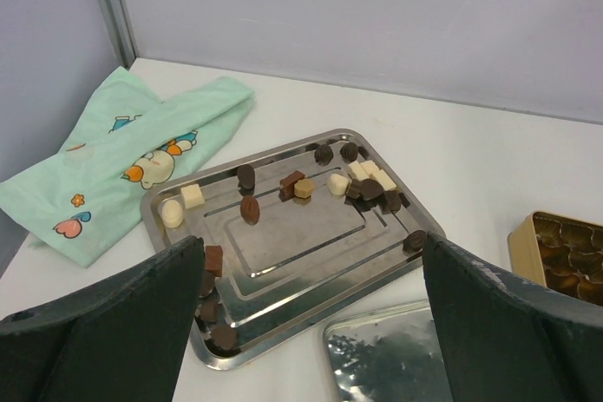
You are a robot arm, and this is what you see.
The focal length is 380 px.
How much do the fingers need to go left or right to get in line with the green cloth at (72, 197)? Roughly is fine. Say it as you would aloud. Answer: Left by eleven inches.
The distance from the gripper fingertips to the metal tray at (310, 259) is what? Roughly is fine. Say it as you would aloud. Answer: Thirteen inches.
